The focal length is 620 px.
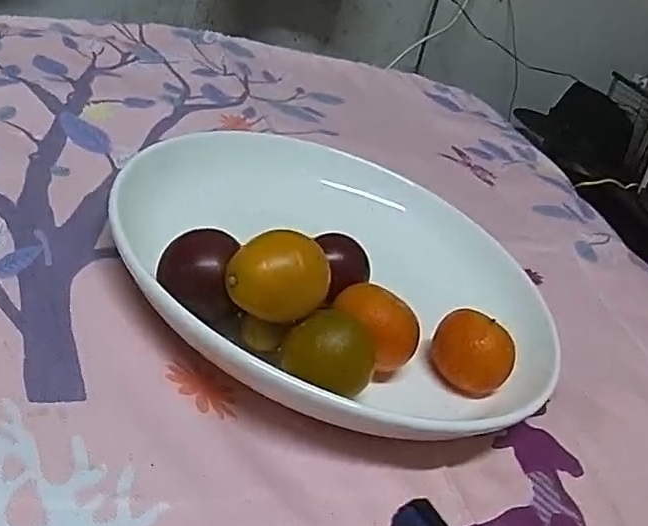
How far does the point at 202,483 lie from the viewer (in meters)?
0.209

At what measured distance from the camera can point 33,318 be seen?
0.243 m

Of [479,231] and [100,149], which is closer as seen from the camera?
[100,149]

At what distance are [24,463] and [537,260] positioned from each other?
0.414m

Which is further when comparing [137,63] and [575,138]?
[575,138]

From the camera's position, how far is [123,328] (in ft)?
0.828

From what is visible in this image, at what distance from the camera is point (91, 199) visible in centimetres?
33.1

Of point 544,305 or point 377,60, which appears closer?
point 544,305

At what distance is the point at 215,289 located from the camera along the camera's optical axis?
9.90 inches

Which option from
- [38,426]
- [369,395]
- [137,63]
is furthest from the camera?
[137,63]

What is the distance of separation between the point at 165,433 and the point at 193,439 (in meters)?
0.011

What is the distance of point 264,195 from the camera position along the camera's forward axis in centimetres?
38.9

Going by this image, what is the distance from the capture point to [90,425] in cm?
21.0

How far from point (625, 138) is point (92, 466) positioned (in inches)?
53.63

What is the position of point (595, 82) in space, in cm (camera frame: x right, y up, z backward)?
(74.4, 47.7, -147.4)

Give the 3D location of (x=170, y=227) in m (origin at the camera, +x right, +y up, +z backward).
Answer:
(-0.081, 0.019, -0.322)

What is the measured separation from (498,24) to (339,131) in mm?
957

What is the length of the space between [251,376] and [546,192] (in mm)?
492

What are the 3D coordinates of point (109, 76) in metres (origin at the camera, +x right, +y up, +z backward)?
(-0.172, 0.162, -0.483)

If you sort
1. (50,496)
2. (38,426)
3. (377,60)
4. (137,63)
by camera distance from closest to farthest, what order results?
1. (50,496)
2. (38,426)
3. (137,63)
4. (377,60)

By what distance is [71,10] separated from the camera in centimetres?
96.3

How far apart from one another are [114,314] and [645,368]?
1.230 feet

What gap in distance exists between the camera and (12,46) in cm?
49.0
